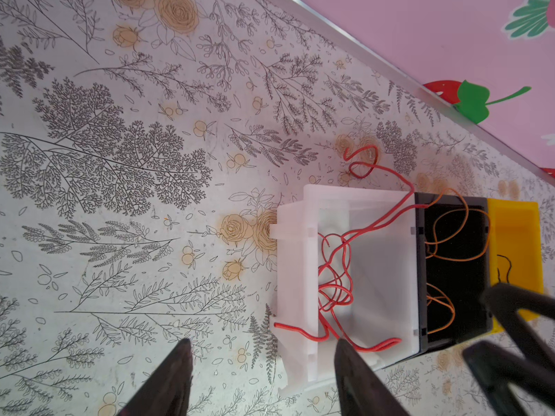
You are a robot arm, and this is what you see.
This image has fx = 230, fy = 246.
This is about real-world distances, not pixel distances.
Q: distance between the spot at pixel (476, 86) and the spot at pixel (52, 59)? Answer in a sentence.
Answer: Going straight from the spot at pixel (476, 86) to the spot at pixel (52, 59) covers 21.0 inches.
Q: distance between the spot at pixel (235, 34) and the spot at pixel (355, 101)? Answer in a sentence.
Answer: Going straight from the spot at pixel (235, 34) to the spot at pixel (355, 101) covers 6.4 inches.
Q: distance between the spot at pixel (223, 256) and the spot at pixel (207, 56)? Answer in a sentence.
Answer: Going straight from the spot at pixel (223, 256) to the spot at pixel (207, 56) covers 7.4 inches.
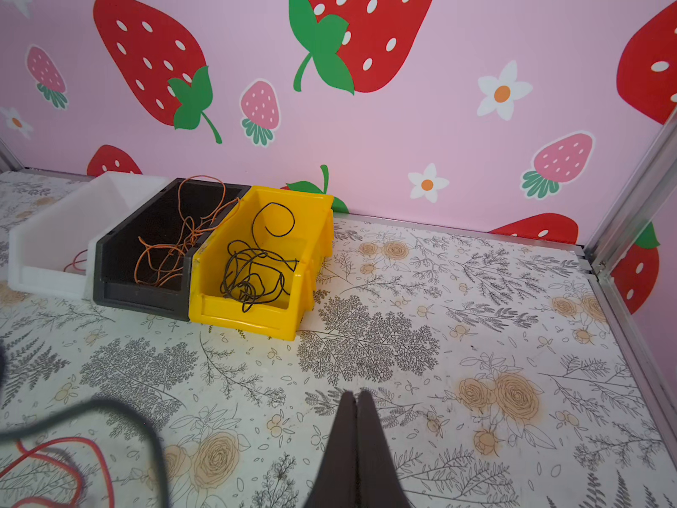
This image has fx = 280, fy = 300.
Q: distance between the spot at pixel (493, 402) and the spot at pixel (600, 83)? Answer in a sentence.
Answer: Going straight from the spot at pixel (493, 402) to the spot at pixel (600, 83) covers 14.1 inches.
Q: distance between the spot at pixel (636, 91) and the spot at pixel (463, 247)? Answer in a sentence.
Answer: Going straight from the spot at pixel (636, 91) to the spot at pixel (463, 247) covers 10.0 inches.
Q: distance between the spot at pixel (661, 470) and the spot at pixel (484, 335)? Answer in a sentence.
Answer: Going straight from the spot at pixel (661, 470) to the spot at pixel (484, 335) covers 6.3 inches.
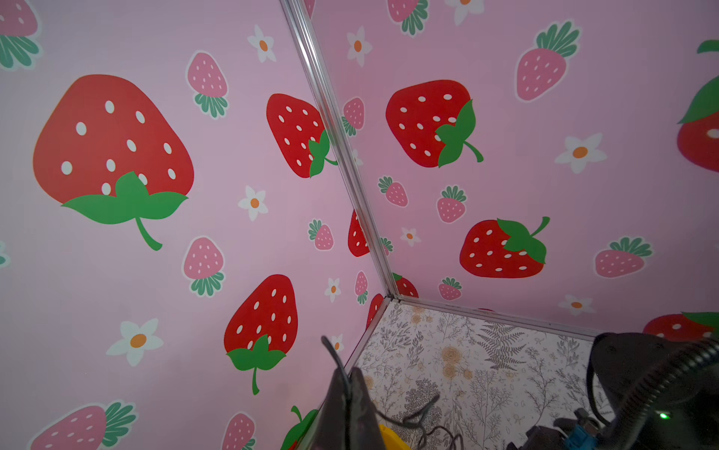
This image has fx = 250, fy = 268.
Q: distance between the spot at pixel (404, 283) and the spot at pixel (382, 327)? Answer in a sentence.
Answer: Going straight from the spot at pixel (404, 283) to the spot at pixel (382, 327) covers 6.7 inches.
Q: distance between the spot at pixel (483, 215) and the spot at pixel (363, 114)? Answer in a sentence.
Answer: Going straight from the spot at pixel (483, 215) to the spot at pixel (363, 114) covers 14.1 inches.
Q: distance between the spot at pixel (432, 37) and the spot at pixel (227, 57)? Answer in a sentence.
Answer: Going straight from the spot at pixel (432, 37) to the spot at pixel (227, 57) covers 14.7 inches.
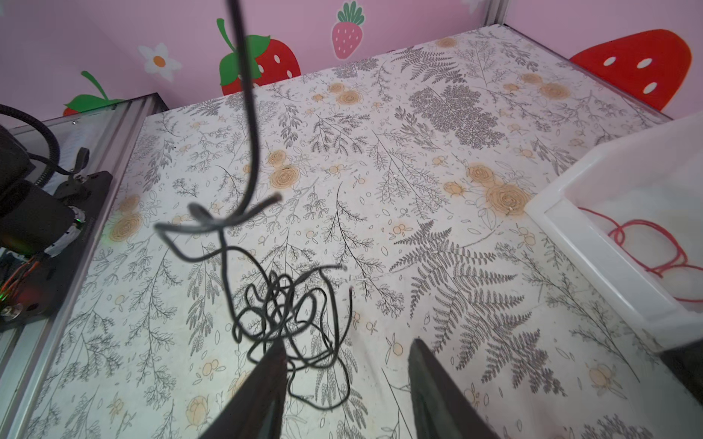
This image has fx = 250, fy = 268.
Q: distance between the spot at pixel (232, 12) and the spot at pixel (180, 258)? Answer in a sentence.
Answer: Going straight from the spot at pixel (232, 12) to the spot at pixel (180, 258) covers 16.2 inches.
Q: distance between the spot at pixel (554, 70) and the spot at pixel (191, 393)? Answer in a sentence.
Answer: Going straight from the spot at pixel (554, 70) to the spot at pixel (191, 393) covers 23.7 inches.
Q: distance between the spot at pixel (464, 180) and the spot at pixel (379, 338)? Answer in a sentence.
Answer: Going straight from the spot at pixel (464, 180) to the spot at pixel (379, 338) covers 7.6 inches.
